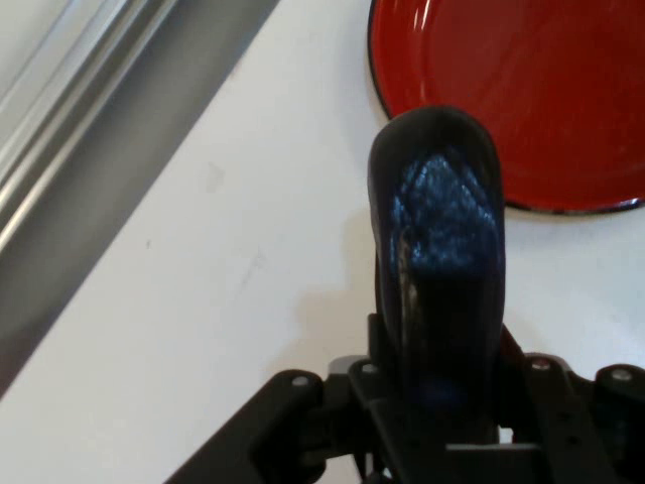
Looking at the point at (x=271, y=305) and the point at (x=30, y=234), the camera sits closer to the point at (x=271, y=305).
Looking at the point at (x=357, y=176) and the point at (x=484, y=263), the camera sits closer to the point at (x=484, y=263).
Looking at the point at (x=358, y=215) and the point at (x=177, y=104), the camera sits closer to the point at (x=358, y=215).
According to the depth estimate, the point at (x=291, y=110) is 44 centimetres from the camera.
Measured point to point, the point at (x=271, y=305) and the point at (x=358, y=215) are 9 centimetres apart.
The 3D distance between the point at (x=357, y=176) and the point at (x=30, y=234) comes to 27 centimetres.
